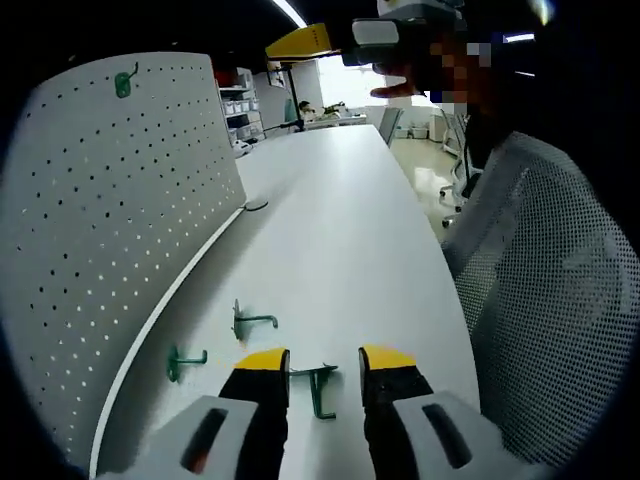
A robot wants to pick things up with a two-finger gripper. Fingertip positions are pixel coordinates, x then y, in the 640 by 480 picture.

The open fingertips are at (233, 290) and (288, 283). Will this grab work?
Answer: No

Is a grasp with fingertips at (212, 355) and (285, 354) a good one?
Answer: No

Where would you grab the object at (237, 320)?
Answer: [[225, 330], [258, 307]]

